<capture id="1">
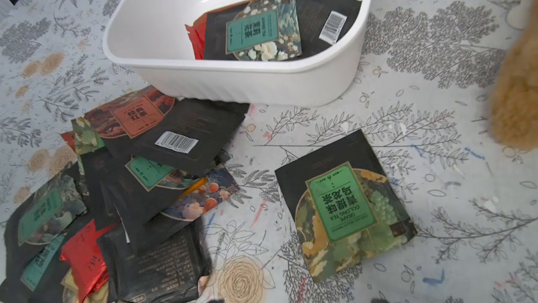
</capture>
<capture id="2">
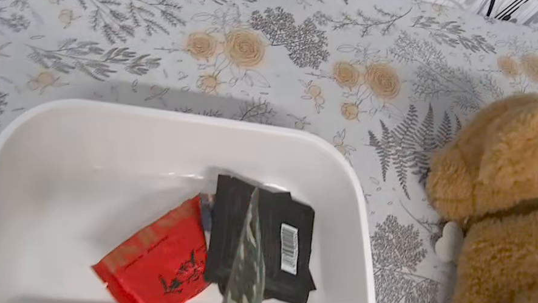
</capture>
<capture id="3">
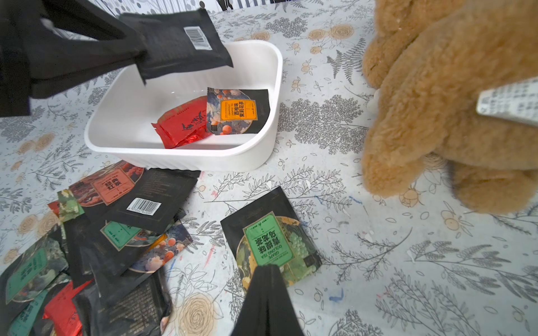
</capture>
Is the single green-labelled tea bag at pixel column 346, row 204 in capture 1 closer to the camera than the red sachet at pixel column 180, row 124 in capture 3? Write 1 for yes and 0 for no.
1

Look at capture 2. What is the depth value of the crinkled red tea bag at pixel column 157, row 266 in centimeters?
27.9

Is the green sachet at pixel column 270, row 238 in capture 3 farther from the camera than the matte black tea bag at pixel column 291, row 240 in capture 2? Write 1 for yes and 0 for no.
0

